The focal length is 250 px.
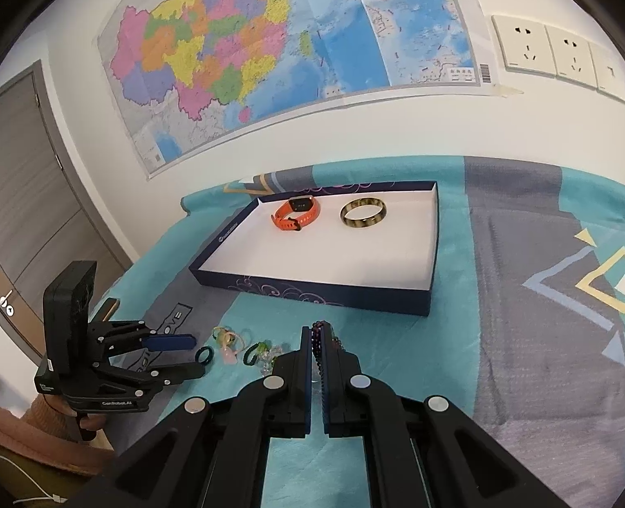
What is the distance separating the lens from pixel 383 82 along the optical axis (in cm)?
29.5

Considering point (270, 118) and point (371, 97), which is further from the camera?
point (270, 118)

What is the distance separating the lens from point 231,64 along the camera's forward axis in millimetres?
352

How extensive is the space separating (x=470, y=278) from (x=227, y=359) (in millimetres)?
240

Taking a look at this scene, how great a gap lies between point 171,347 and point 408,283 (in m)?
0.249

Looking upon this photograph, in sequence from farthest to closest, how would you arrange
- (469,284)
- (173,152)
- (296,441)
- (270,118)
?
(173,152)
(270,118)
(469,284)
(296,441)

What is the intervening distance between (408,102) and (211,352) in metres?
0.408

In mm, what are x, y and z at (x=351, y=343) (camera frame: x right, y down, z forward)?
(31, 71, 189)

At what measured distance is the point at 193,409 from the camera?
2.27 inches

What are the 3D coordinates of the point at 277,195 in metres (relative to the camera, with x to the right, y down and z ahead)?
(-0.058, -0.097, 0.410)

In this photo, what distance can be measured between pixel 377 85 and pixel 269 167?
26.8 centimetres

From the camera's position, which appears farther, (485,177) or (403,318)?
(485,177)

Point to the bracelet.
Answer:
(316, 340)

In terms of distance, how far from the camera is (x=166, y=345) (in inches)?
8.65

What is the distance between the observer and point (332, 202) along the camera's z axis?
1.206ft

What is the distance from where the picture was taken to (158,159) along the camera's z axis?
616 millimetres

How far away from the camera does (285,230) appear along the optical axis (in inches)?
14.12

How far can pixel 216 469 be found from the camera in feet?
0.123
